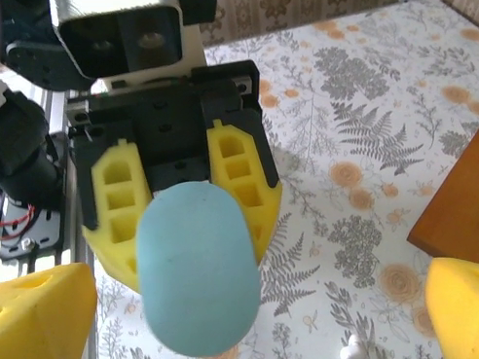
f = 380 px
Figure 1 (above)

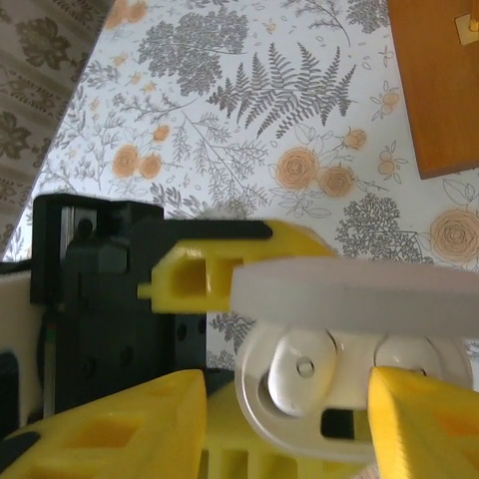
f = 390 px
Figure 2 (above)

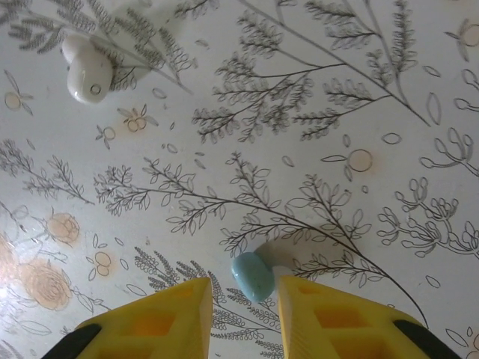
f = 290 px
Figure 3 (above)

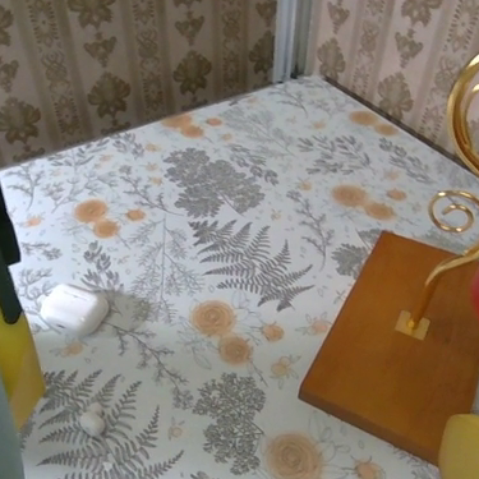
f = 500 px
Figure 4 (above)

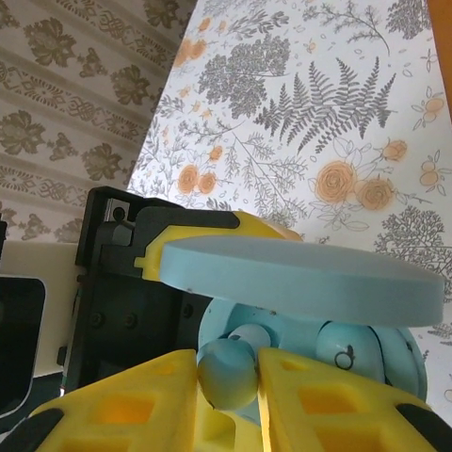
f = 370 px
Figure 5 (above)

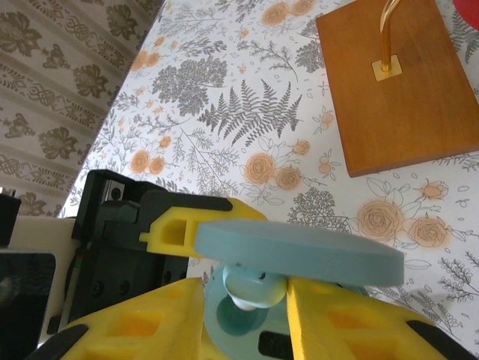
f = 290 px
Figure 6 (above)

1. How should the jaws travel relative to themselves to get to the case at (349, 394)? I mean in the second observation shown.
Right by 15 millimetres, down by 3 millimetres and forward by 0 millimetres.
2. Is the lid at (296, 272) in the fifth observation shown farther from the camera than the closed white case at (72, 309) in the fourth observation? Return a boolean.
False
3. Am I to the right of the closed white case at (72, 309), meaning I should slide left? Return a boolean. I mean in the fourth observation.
True
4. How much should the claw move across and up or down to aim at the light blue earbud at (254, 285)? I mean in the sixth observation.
Right by 3 millimetres and up by 5 millimetres.
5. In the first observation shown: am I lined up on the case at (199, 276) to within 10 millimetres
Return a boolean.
False
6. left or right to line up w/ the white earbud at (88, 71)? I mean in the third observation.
Left.
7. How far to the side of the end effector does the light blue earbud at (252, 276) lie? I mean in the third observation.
Right by 4 millimetres.
